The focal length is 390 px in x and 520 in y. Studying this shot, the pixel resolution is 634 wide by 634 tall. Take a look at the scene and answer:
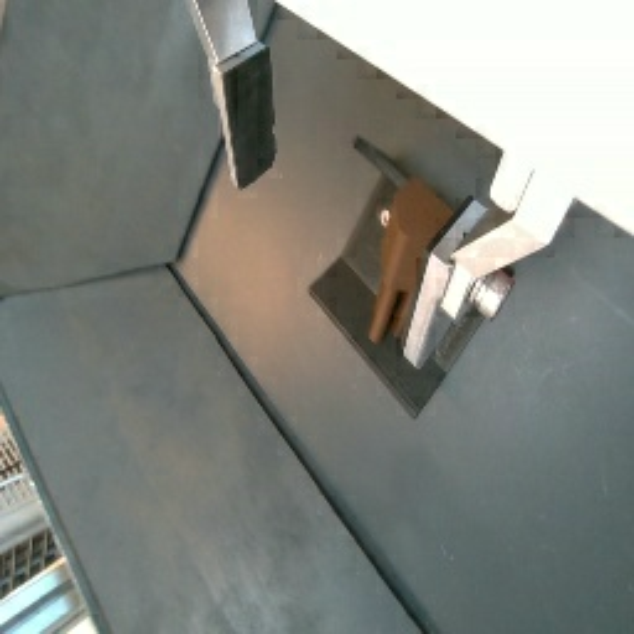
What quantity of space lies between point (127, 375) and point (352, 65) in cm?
32.8

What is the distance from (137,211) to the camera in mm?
433

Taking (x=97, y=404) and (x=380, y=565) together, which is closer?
(x=380, y=565)

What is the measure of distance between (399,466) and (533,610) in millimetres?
126

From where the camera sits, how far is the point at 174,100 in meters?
0.390

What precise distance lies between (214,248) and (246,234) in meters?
0.048

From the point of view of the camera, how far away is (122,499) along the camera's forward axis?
0.372m

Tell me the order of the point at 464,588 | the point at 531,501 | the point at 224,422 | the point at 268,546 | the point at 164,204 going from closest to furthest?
1. the point at 531,501
2. the point at 464,588
3. the point at 268,546
4. the point at 224,422
5. the point at 164,204

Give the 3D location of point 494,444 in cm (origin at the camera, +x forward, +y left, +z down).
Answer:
(30.2, -14.5, 7.5)

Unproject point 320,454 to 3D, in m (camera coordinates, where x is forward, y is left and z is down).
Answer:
(0.385, -0.011, 0.103)

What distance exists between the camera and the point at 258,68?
0.143m

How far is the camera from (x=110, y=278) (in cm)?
46.5

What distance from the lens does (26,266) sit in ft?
1.461

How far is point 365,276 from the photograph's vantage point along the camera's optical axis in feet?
1.113

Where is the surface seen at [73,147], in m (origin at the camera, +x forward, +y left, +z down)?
(0.399, 0.247, -0.133)

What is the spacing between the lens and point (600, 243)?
10.18 inches

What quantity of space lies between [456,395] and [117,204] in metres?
0.380

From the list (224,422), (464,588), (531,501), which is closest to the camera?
(531,501)

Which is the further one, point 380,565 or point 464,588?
point 380,565

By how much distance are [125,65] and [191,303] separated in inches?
7.65

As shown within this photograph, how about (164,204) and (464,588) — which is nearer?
(464,588)

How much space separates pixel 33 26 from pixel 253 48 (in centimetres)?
34.0

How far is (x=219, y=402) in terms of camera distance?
407mm
